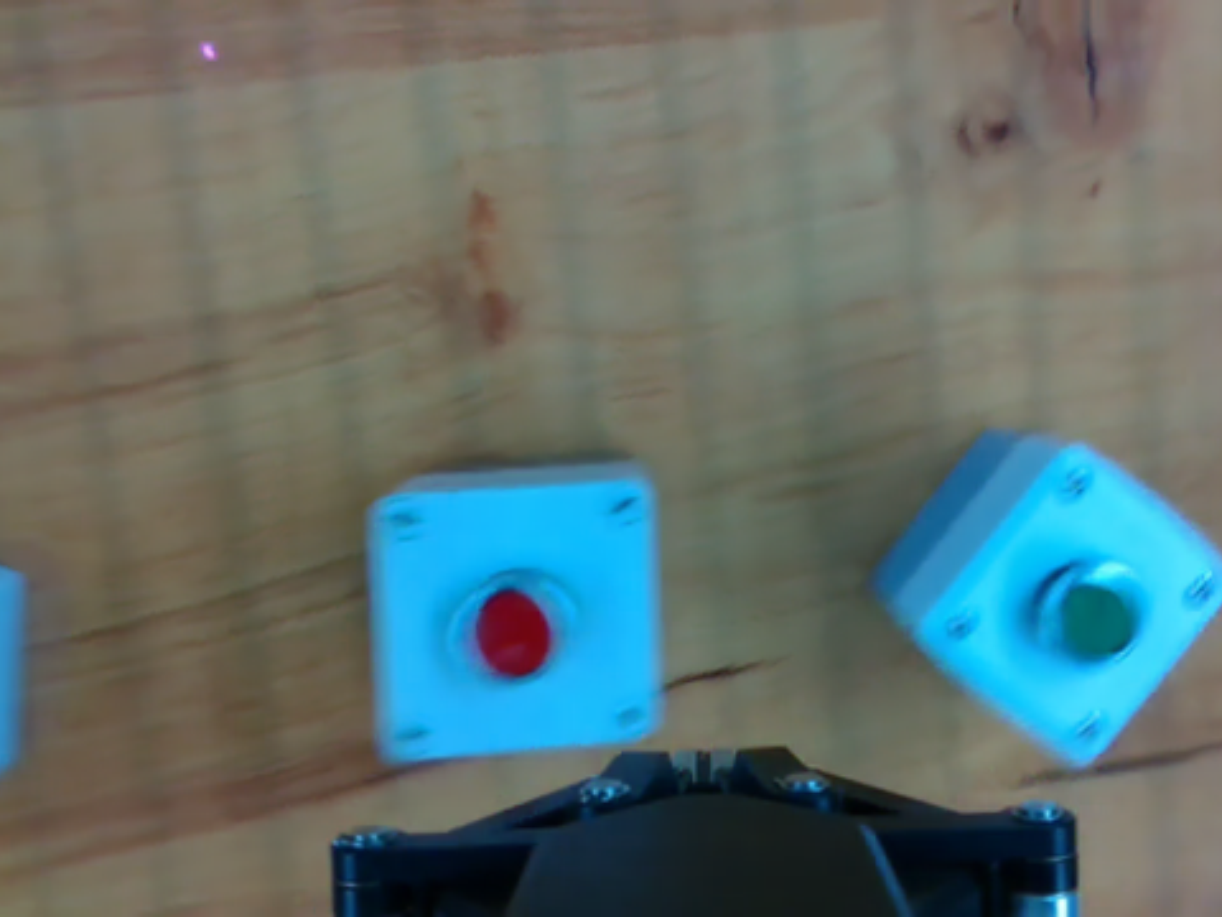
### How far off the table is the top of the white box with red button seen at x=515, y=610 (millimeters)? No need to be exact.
98

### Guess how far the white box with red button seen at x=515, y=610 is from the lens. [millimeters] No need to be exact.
306

